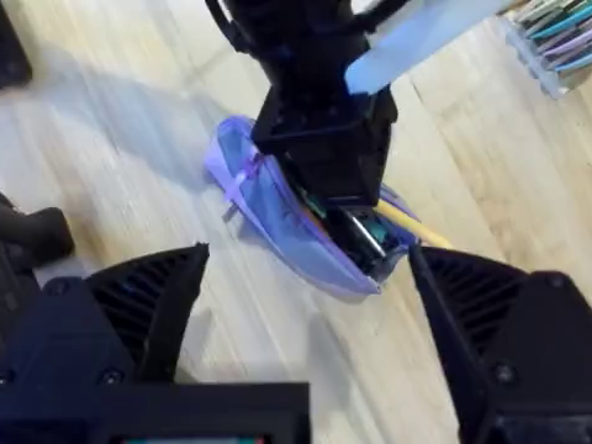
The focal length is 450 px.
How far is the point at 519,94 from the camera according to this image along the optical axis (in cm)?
56.5

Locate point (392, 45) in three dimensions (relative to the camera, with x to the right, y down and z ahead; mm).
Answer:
(44, -80, 202)

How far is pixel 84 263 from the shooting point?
42.8 cm

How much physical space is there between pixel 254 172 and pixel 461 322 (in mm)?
285

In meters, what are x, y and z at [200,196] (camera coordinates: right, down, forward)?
(-0.097, -0.026, 0.461)

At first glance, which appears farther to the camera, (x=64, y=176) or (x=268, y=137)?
(x=64, y=176)

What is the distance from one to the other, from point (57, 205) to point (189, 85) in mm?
178

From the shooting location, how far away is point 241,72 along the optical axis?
1.615ft

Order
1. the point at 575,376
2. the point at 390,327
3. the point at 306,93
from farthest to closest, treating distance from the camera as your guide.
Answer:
the point at 390,327 → the point at 306,93 → the point at 575,376

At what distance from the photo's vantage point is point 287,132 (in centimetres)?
24.1

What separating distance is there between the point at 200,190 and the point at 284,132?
0.238m

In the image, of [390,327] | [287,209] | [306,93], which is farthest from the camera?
[390,327]

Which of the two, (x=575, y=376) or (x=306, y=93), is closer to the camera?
(x=575, y=376)

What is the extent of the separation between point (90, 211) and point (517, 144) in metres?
0.492

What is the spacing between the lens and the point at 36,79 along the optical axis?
1.464 ft

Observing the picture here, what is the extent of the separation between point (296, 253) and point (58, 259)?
221mm

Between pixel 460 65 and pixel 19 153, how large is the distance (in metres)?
0.499

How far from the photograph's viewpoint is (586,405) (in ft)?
0.323

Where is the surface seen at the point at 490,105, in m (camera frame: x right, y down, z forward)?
(0.241, -0.145, 0.553)

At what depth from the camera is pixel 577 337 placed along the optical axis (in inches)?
4.57

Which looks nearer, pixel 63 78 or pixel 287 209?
pixel 287 209

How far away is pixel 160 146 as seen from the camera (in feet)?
1.512

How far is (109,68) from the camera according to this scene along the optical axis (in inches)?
18.23
